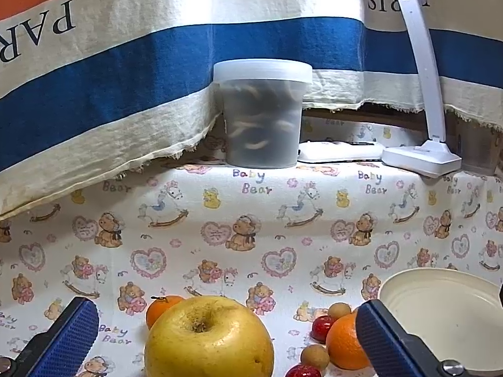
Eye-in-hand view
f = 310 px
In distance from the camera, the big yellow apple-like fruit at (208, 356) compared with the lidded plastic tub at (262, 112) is closer.
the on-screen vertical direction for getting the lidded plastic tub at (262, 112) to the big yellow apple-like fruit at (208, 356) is down
